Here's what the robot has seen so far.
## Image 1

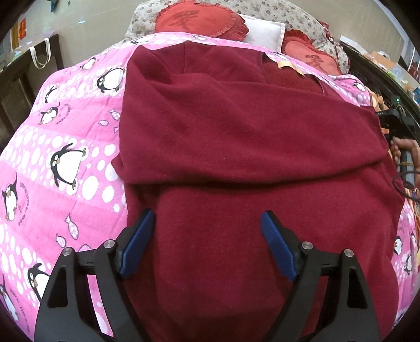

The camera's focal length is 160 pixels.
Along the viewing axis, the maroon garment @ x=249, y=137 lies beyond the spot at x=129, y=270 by 7 centimetres.
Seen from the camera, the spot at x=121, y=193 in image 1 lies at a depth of 12 centimetres.
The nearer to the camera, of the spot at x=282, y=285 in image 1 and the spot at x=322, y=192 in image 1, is the spot at x=282, y=285 in image 1.
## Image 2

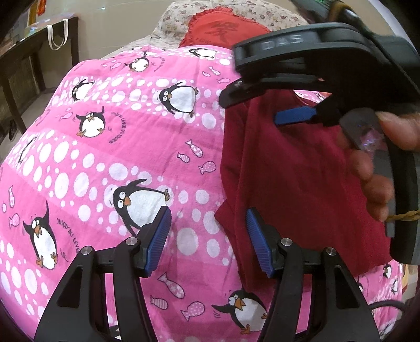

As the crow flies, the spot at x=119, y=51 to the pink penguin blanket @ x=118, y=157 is 62 centimetres.
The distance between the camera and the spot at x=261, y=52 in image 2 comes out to 7 centimetres.
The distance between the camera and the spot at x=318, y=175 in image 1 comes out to 13 centimetres.
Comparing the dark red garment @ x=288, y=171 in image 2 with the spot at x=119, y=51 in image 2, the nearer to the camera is the dark red garment @ x=288, y=171 in image 2.
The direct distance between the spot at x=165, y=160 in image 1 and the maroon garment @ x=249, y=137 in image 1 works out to 7 centimetres.
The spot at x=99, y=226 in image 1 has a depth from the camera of 10 centimetres.
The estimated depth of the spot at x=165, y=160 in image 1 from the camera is 11 centimetres.
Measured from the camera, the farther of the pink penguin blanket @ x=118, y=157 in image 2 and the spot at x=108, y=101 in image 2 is the spot at x=108, y=101 in image 2.
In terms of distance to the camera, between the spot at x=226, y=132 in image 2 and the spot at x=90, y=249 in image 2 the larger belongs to the spot at x=226, y=132 in image 2.
